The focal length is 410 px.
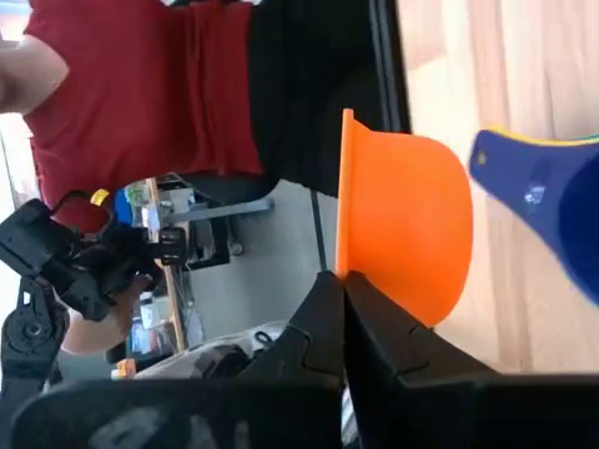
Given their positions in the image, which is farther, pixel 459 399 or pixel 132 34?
pixel 132 34

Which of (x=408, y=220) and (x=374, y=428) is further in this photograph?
(x=408, y=220)

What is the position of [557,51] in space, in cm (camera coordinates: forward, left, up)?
(22.0, -14.4, 9.7)

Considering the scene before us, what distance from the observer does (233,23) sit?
62.6 cm

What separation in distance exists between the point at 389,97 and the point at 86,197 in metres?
0.492

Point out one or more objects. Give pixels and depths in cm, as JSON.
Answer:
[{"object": "table", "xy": [544, 297], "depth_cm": 25.2}, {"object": "orange cup", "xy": [402, 225], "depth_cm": 11.2}]

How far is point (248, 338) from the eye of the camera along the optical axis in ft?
1.950

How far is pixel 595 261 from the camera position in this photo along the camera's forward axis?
18.1 cm

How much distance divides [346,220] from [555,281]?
20.4 cm

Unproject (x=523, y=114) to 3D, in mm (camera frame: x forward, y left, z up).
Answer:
(243, -138, 68)

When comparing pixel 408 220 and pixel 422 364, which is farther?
pixel 408 220

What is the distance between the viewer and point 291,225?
231.1 centimetres

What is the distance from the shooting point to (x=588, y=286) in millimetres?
175

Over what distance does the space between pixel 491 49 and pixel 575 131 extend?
3.09 inches

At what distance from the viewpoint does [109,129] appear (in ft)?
1.986

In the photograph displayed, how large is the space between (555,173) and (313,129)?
18.96 inches

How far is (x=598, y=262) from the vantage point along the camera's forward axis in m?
0.181

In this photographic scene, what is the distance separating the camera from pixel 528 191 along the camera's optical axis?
192 mm
